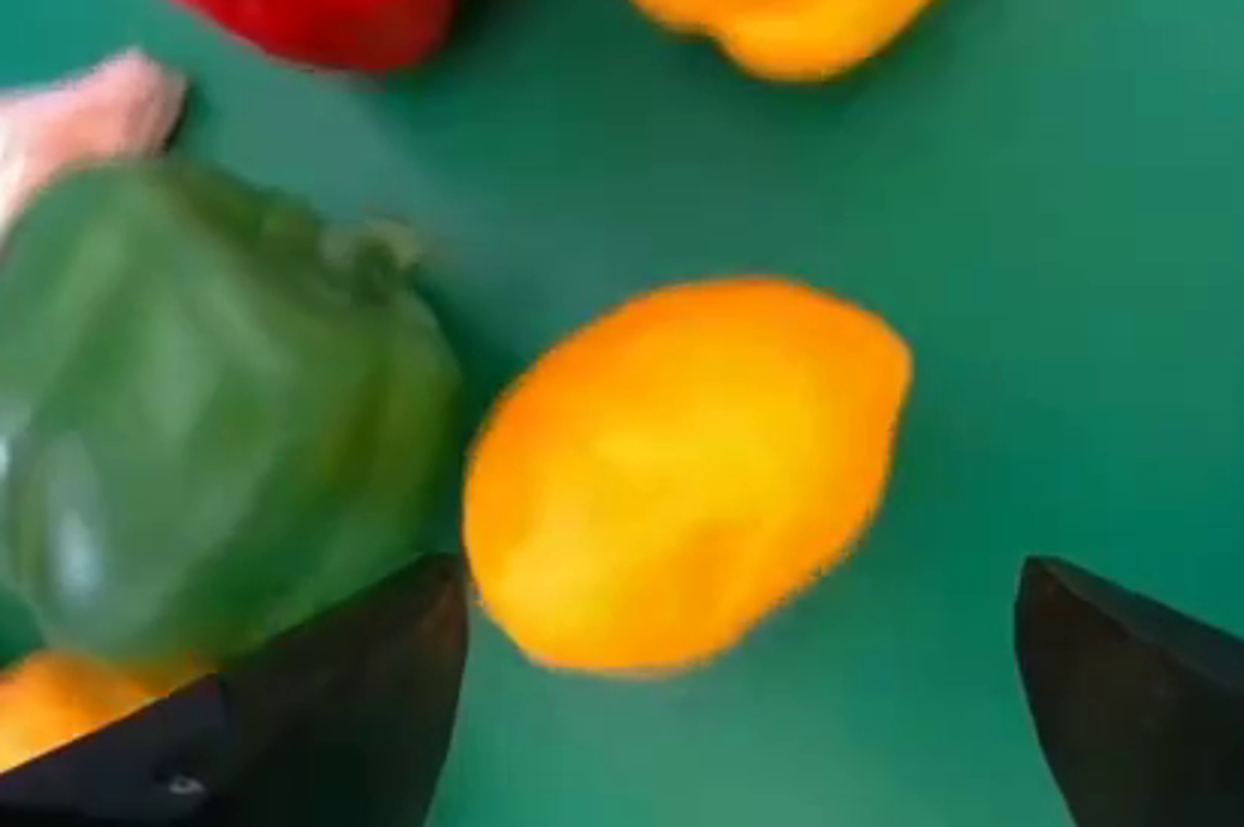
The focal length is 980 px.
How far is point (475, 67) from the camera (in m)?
0.208
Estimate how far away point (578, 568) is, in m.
0.134
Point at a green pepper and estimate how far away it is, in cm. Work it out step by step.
Location: (185, 402)
Opposite edges: (114, 658), (266, 187)
Size in the image = √((266 − 114)² + (658 − 187)²) = 495 px
Real size ≈ 7.9 cm
Depth = focal length × real size ÷ size in the image = 980 × 7.9 ÷ 495 = 15.6 cm
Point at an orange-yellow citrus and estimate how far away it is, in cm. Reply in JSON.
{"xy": [683, 469], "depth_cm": 13.3}
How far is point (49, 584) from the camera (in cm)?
14.9
